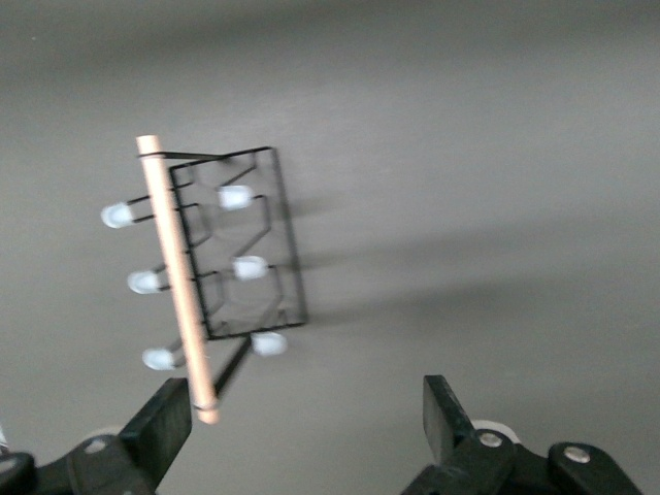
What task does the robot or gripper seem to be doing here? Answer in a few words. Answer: Approaching a wall-mounted rack
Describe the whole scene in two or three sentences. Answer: A black wire rack with a light wooden rod and several white-tipped prongs sticks out from a plain grey wall. Its soft shadows fall across the wall to the right. Two black gripper fingers reach in from the bottom corners of the view.
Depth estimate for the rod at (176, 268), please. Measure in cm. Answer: 32.8 centimeters
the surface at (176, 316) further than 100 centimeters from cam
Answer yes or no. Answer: No
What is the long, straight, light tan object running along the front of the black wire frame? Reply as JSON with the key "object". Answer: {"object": "wooden rod"}
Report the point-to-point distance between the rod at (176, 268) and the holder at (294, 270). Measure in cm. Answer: 19.3 centimeters
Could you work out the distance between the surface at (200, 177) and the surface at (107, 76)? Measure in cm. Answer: 16.2 centimeters
